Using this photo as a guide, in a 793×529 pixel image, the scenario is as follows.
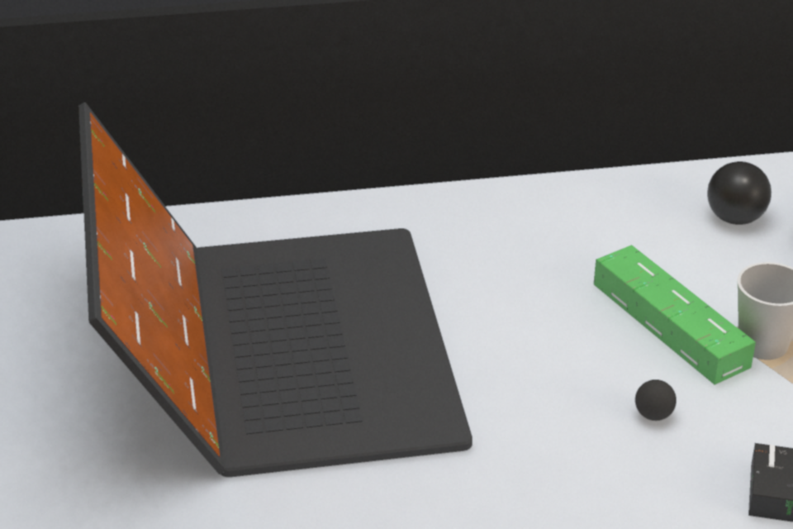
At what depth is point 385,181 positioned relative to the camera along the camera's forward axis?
225.1cm

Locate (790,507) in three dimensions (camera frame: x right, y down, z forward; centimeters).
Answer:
(35.3, 21.7, 156.1)

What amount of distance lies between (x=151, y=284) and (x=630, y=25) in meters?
0.797

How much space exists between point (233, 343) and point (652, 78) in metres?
0.753

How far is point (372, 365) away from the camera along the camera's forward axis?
5.658ft

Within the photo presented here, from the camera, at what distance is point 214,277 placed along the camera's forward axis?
1839 millimetres

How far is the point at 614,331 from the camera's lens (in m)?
1.789

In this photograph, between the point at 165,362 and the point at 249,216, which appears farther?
the point at 249,216

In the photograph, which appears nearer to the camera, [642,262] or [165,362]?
[165,362]

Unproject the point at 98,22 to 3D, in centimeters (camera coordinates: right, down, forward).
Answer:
(-35.1, -28.5, 204.9)

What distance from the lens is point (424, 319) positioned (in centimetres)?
178.4

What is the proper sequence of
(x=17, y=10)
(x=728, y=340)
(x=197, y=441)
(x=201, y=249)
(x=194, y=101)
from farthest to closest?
(x=17, y=10) > (x=194, y=101) > (x=201, y=249) > (x=728, y=340) > (x=197, y=441)

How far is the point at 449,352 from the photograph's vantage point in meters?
1.760

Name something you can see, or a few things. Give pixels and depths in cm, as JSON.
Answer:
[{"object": "ball", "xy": [739, 193], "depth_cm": 189.5}]

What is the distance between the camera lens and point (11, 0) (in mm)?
3778

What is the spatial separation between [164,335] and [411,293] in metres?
0.304

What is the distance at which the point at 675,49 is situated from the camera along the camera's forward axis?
220.3cm

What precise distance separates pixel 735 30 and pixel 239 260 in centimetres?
74.6
